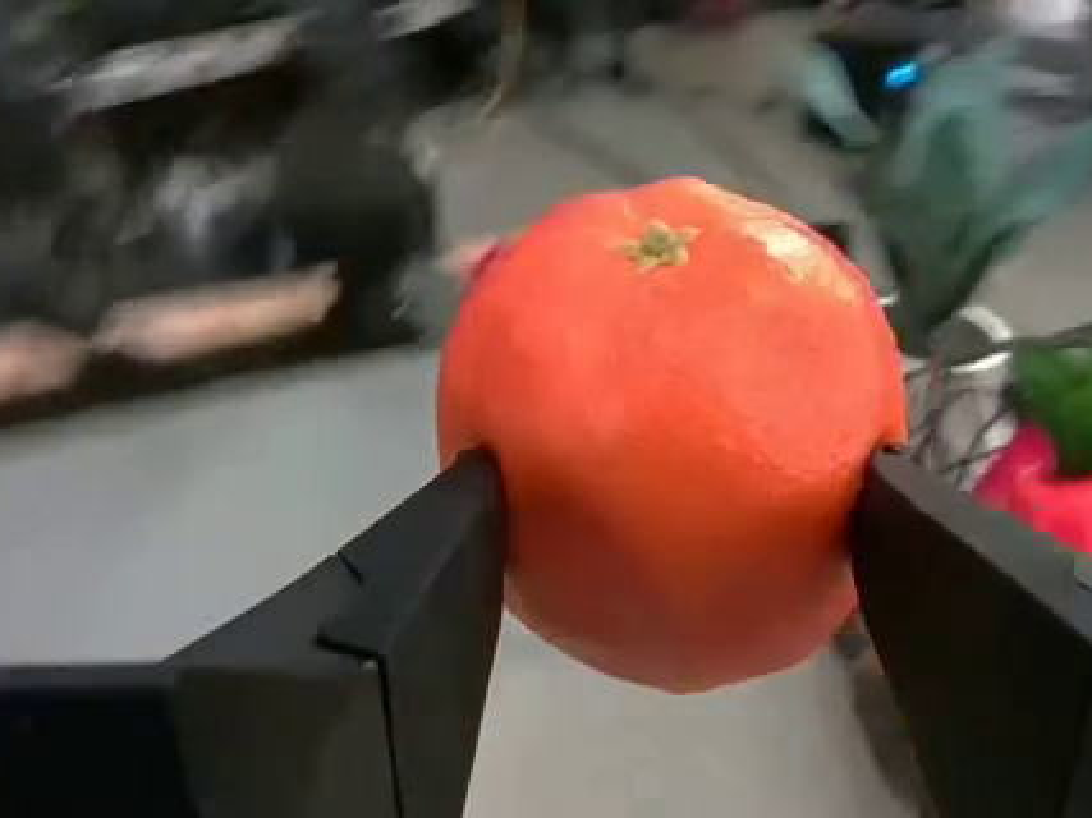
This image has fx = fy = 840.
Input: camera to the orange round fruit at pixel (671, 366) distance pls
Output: Roughly 9.5 cm from the viewpoint.
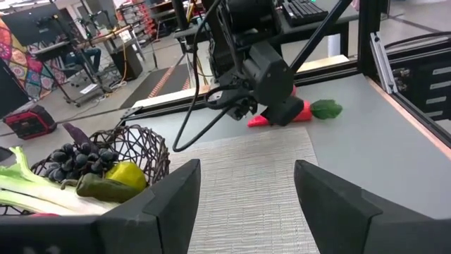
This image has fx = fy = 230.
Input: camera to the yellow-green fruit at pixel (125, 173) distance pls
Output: Roughly 39.7 cm from the viewpoint.
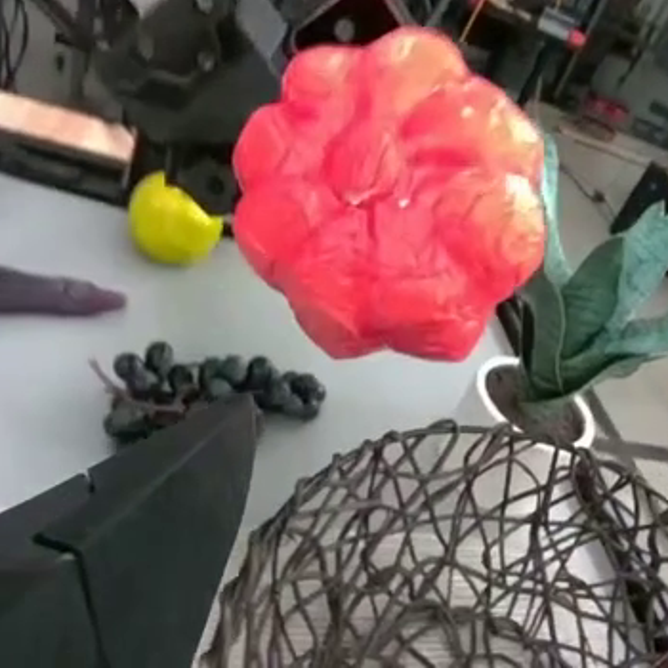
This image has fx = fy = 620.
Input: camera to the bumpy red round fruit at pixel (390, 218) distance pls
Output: Roughly 13.0 cm from the viewpoint.
